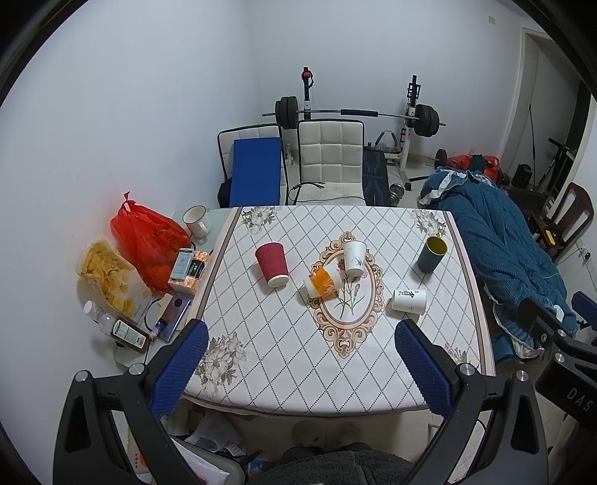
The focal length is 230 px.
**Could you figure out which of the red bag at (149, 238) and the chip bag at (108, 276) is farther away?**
The red bag.

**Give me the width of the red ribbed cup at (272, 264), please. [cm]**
7.2cm.

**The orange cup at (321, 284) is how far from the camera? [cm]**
57.4cm.

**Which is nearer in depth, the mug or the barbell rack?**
The mug.

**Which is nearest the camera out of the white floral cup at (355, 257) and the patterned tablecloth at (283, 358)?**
The patterned tablecloth.

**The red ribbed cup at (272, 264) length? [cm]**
12.9cm.

